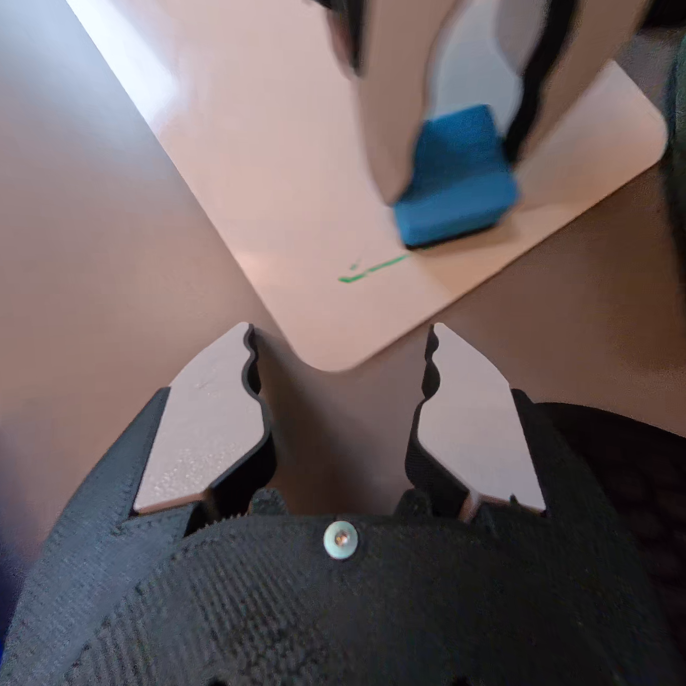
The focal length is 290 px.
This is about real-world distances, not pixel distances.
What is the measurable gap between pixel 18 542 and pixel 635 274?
327 mm

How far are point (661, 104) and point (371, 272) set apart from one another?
7.36 inches

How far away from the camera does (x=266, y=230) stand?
14.9 centimetres

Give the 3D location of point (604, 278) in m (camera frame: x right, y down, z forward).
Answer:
(0.135, -0.033, 0.148)

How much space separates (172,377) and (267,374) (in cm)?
4.7

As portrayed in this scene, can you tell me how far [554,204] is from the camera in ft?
0.497

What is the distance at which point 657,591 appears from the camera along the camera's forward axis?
0.116m

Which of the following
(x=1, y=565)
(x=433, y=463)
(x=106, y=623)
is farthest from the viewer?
(x=1, y=565)

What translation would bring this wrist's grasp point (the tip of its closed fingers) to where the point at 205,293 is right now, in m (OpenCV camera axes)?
(-0.069, -0.016, 0.002)

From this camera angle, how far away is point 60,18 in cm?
16.0

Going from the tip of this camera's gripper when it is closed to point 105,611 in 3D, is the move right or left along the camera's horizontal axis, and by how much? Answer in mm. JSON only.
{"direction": "left", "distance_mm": 36}

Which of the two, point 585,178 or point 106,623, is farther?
point 585,178

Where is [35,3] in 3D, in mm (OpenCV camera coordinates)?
(-172, -190, 161)

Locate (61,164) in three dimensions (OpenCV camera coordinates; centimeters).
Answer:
(-14.9, -9.4, 15.2)

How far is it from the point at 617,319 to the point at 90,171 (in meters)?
0.284

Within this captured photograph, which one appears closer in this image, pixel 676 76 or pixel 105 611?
pixel 105 611

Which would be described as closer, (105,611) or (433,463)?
(105,611)

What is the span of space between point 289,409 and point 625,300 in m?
0.180

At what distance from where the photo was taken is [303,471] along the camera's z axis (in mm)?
138

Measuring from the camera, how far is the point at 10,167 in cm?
15.2

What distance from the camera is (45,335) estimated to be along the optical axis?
0.143 meters

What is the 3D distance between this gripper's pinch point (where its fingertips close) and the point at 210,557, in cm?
10.9

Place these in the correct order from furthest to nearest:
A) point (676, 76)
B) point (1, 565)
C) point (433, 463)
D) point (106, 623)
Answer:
1. point (676, 76)
2. point (1, 565)
3. point (433, 463)
4. point (106, 623)

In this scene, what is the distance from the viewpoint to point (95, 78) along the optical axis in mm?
157

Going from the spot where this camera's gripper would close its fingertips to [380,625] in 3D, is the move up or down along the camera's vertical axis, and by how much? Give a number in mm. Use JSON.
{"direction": "down", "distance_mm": 49}

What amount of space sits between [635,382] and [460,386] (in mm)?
122

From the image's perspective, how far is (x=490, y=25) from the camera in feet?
0.528
